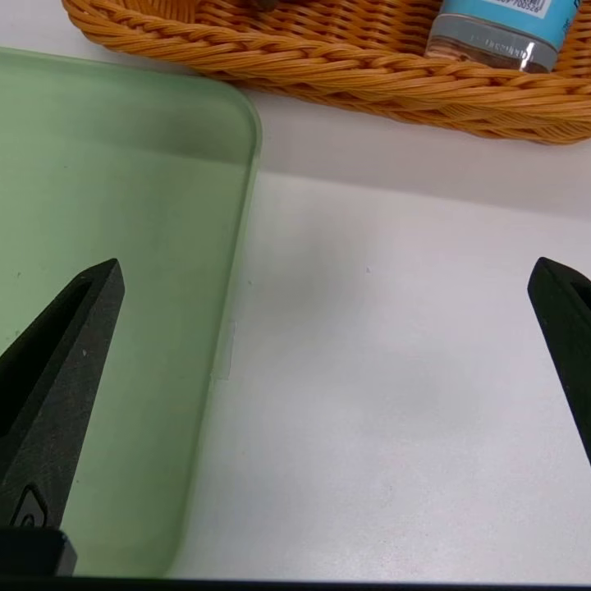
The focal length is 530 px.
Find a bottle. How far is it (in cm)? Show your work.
Location: (506, 34)
Edges: (429, 36), (565, 36)
Size in the image = 565 - 429 = 136 px
Real size ≈ 5.7 cm
Depth = focal length * real size / size in the image = 530 * 5.7 / 136 = 22.2 cm
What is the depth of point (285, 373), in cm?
27.4
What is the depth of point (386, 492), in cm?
26.2
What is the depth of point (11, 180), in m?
0.29
